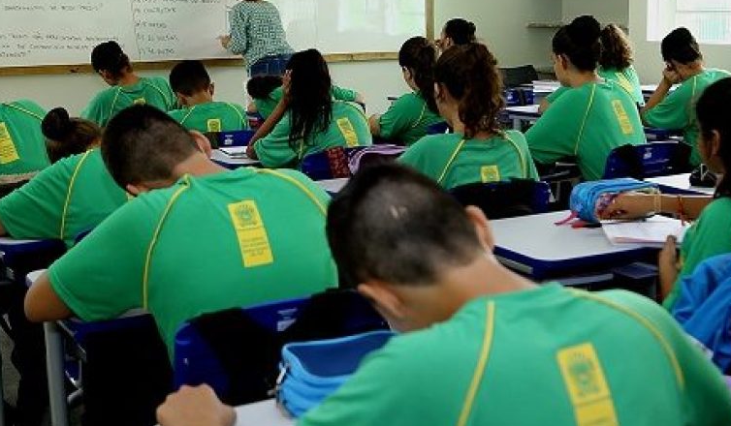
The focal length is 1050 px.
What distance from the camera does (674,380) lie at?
4.02ft

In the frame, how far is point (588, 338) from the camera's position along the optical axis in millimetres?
1160

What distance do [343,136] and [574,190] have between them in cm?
186

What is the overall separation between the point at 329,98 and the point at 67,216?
2002 millimetres

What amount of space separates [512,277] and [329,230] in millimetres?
243

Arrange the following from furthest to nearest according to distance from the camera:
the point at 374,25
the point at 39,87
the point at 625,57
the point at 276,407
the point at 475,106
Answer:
the point at 374,25, the point at 39,87, the point at 625,57, the point at 475,106, the point at 276,407

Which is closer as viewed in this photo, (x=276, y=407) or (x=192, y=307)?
(x=276, y=407)

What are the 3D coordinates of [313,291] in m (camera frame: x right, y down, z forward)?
(-0.11, 0.16, 2.15)

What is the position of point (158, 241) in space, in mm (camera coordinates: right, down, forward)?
(-403, 55, 2049)

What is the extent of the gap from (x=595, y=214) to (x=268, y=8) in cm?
518

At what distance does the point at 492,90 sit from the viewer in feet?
11.2

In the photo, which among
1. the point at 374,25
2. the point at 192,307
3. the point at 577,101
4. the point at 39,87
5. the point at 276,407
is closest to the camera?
the point at 276,407

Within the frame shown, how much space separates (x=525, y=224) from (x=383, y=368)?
2.06 m

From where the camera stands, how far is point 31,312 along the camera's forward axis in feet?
7.22

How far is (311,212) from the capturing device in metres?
2.17

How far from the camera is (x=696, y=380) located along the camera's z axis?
4.19ft

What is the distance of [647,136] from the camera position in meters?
5.80

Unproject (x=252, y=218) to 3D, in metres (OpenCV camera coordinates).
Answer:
(-0.23, 0.01, 2.11)

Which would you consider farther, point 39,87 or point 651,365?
point 39,87

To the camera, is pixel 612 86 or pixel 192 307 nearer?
pixel 192 307

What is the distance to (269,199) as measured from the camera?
215 cm

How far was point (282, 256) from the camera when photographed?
2.11 meters

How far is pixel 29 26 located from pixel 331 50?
245 cm
